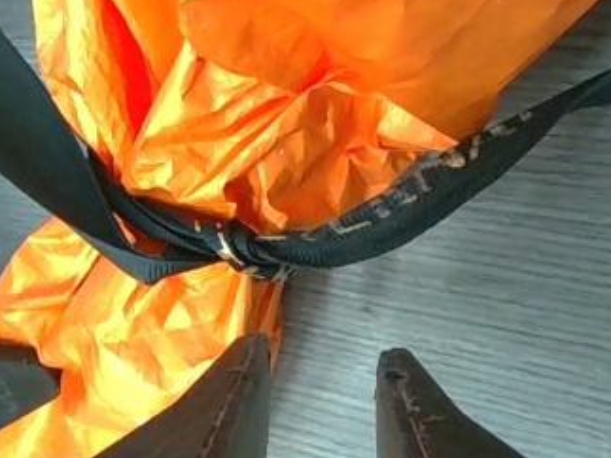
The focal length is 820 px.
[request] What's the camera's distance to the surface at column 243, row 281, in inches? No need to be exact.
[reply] The camera is 7 inches from the surface at column 243, row 281.
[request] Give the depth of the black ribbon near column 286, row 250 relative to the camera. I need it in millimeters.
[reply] Depth: 147 millimeters.
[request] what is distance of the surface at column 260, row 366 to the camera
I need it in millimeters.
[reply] 132 millimeters.
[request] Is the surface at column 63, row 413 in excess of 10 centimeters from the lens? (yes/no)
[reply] Yes
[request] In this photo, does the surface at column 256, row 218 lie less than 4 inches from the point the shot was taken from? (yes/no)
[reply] No
